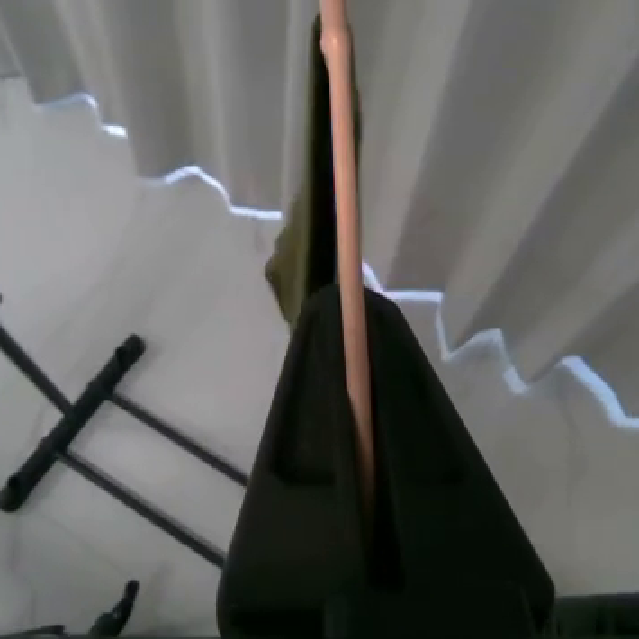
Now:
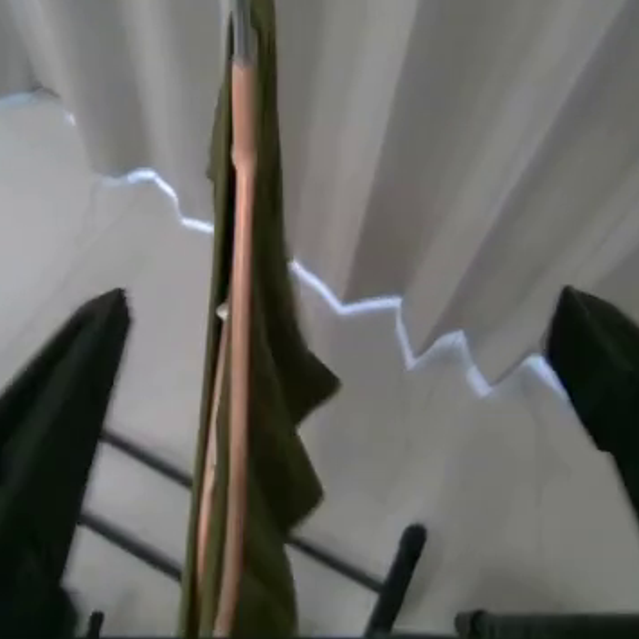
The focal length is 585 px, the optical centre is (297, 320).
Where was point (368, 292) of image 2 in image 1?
[410, 283]
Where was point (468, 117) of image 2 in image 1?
[513, 117]
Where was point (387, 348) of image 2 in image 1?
[427, 339]
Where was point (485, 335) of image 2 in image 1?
[520, 335]
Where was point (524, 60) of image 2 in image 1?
[571, 61]
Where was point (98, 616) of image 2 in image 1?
[132, 587]
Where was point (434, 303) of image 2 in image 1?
[471, 299]
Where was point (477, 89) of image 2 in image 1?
[523, 88]
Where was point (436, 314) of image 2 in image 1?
[473, 310]
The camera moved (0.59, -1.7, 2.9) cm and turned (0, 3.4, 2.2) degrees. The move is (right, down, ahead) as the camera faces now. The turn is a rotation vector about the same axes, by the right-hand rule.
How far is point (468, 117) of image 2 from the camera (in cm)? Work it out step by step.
In image 1: (513, 117)
Lens distortion: small
Corrected for the turn = (513, 117) rotated by (0, -3.4, -2.2) degrees = (467, 114)
Parallax in y = 114 - 117 = -3 px, too small to triangulate
Depth ~ 83.1 cm
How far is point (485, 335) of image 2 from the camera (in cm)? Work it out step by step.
In image 1: (520, 335)
Lens distortion: small
Corrected for the turn = (520, 335) rotated by (0, -3.4, -2.2) degrees = (481, 327)
Parallax in y = 327 - 335 = -8 px, too small to triangulate
Depth ~ 117.5 cm
